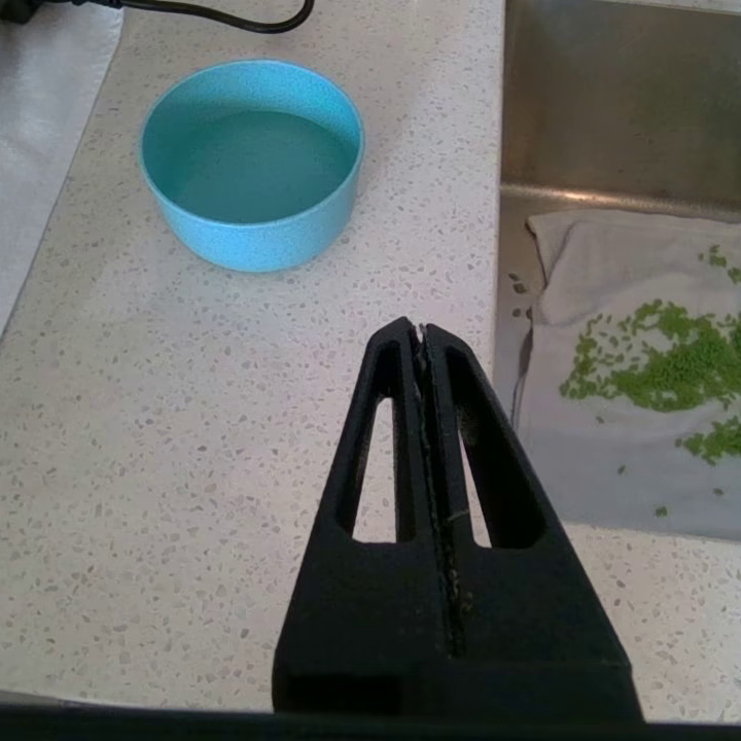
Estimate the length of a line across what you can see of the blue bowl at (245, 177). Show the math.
Physical size ≈ 11.5 cm
Opposite edges: (229, 267), (268, 60)
Size in pixels = √((268 − 229)² + (267 − 60)²) = 211 px
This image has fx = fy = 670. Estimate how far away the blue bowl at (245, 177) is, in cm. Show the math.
Depth = focal length × physical size ÷ size in pixels = 670 × 11.5 ÷ 211 = 36.5 cm
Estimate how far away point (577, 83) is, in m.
0.58
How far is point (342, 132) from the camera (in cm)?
36.5
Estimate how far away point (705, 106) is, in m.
0.58
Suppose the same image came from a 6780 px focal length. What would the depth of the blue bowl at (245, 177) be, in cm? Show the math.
Depth = focal length × physical size ÷ size in pixels = 6780 × 11.5 ÷ 211 = 369.5 cm
